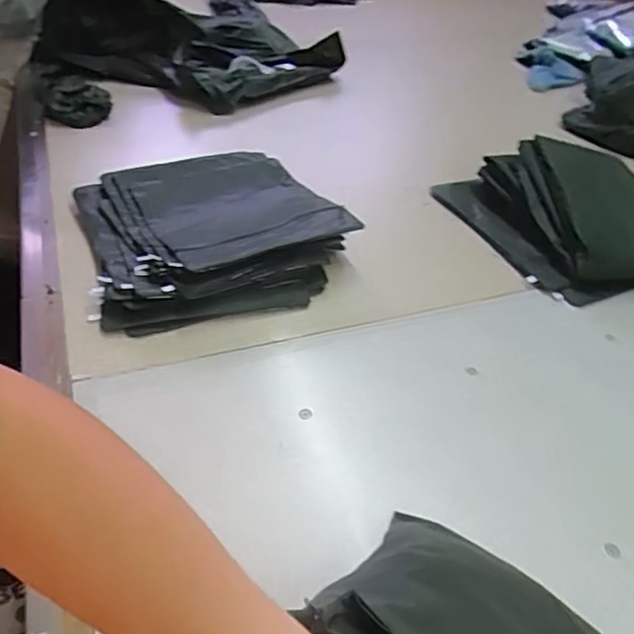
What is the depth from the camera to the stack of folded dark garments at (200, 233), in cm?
87.0
